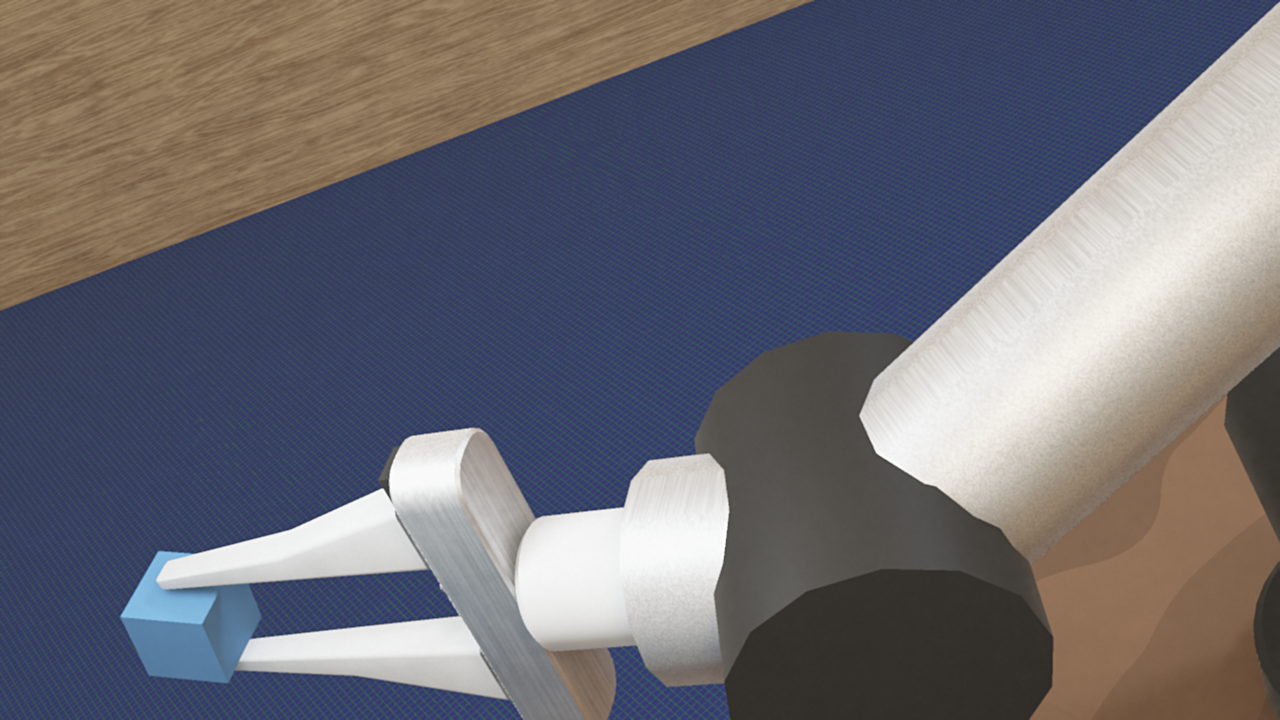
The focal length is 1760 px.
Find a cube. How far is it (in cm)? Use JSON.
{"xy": [190, 626], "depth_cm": 66.5}
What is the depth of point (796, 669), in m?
0.533
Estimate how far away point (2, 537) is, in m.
2.501
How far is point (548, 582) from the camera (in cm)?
60.2
